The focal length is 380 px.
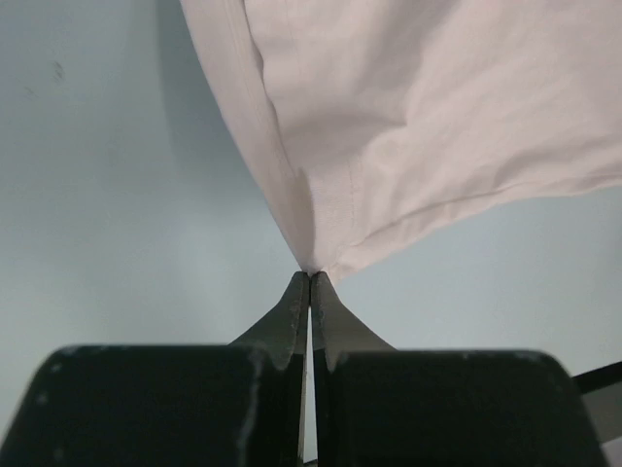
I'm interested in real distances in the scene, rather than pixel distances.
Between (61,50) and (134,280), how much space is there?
11.6 centimetres

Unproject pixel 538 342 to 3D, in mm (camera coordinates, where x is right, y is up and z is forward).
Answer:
(204, -100, 341)

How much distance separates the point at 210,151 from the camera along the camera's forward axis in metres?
0.190

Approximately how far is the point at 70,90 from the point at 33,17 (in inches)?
1.08

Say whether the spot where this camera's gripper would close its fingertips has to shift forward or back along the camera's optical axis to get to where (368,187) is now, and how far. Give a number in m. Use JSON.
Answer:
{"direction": "forward", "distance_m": 0.068}

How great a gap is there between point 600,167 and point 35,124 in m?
0.334

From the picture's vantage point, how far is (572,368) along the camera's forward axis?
0.380 metres

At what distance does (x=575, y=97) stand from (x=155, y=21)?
0.240m

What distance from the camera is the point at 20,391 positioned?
224 mm

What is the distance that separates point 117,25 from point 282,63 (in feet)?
0.235

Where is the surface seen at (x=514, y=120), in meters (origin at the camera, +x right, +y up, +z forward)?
(0.124, 0.069, 0.234)

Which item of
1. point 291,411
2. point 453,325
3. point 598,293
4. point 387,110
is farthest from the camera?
point 598,293

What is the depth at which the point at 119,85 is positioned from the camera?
16.6 cm

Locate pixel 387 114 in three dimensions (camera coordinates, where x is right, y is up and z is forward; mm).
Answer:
(40, 64, 206)

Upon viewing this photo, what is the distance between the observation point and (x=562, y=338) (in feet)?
1.144

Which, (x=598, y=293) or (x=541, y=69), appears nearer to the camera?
(x=541, y=69)

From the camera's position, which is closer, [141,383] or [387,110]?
[141,383]

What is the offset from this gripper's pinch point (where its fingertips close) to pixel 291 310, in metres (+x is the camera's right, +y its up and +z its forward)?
(-0.004, -0.003, -0.047)

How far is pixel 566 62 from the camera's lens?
22.1cm

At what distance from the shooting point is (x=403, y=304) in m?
0.268

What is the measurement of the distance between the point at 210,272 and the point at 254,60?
0.385ft

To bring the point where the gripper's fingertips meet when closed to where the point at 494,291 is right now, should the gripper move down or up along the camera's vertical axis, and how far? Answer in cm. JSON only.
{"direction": "down", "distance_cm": 2.8}

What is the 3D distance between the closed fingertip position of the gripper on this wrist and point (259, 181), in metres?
0.072

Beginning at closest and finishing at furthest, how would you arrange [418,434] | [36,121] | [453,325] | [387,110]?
[418,434] < [36,121] < [387,110] < [453,325]

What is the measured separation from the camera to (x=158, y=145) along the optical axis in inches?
7.17

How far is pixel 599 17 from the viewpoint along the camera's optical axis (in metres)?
0.210
